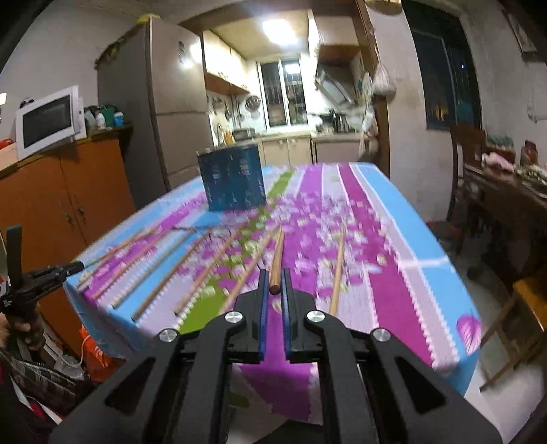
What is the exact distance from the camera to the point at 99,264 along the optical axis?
33.0 centimetres

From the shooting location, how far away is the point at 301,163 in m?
3.207

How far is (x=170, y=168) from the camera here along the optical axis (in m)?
1.041

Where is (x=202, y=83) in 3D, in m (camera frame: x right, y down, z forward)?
(-0.518, -1.017, 1.248)

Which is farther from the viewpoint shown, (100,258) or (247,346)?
(100,258)

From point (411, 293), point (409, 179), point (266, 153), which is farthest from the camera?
point (266, 153)

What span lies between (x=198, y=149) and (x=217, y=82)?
1601 millimetres

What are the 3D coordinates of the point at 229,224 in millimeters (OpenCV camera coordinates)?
(-86, 5, 412)

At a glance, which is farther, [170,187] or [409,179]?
[409,179]

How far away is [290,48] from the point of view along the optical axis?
8.550ft

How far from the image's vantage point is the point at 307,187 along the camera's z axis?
56.1cm

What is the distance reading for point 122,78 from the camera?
816mm

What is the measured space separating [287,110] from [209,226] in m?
3.582

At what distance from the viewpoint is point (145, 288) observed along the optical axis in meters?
0.257

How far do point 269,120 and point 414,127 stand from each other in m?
2.740

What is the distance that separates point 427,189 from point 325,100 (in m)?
2.489

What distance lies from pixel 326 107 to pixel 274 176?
124.23 inches

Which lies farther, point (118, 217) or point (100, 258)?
point (118, 217)

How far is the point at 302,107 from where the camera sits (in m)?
3.337

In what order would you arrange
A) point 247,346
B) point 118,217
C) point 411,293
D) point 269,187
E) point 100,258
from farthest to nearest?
point 118,217 → point 269,187 → point 100,258 → point 411,293 → point 247,346

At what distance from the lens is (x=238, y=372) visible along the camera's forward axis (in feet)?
0.497

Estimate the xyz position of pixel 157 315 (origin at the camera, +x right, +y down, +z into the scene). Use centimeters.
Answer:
(-13.9, 11.2, 20.8)

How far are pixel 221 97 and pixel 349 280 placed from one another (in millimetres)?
3449
